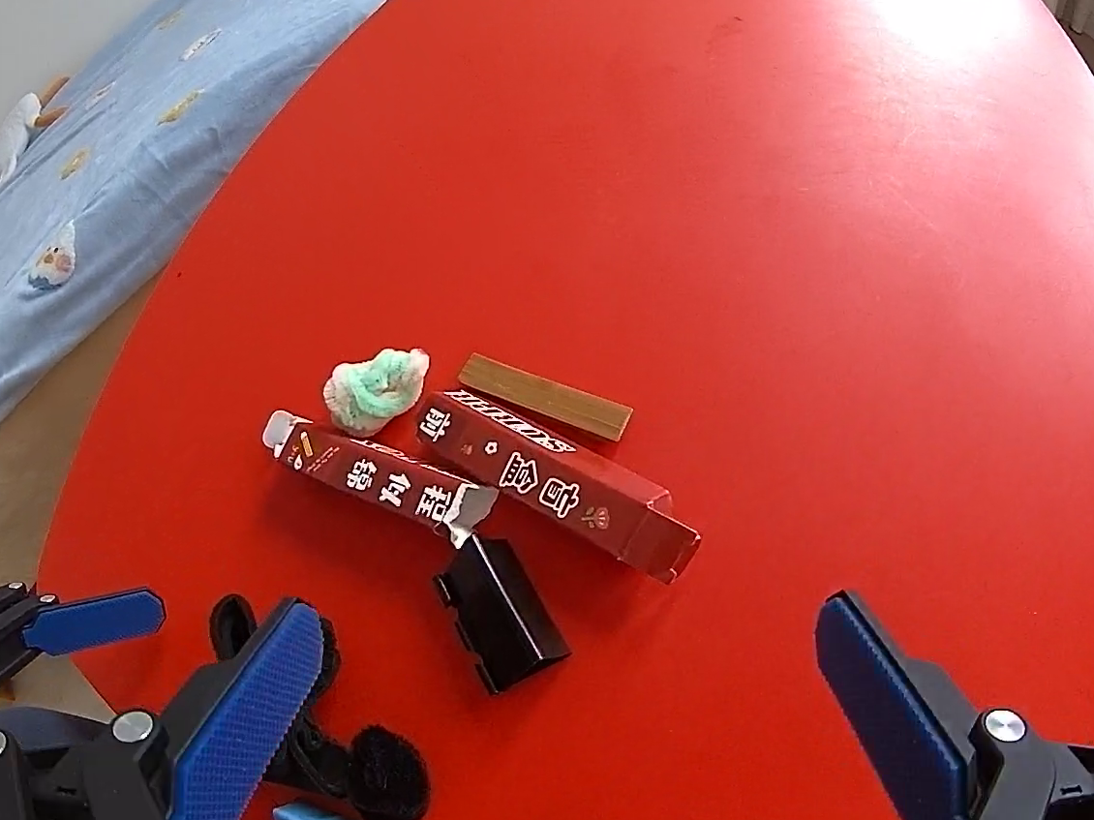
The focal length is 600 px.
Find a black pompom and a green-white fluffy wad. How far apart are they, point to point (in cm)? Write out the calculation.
Black pompom: pixel (392, 781), depth ≈ 13.8 cm
Green-white fluffy wad: pixel (375, 387), depth ≈ 19.3 cm
Gap in the image plane ≈ 11.1 cm
Depth gap = 19.3 - 13.8 = 5.5 cm
Distance = √(gap in the image plane² + depth gap²) = √(11.1² + 5.5²) = 12.4 cm
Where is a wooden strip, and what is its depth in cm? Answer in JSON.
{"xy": [547, 395], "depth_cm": 18.9}
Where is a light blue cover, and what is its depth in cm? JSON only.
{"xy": [178, 60], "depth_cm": 68.9}
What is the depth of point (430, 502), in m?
0.17
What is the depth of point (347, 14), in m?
0.50
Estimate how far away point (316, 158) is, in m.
0.29
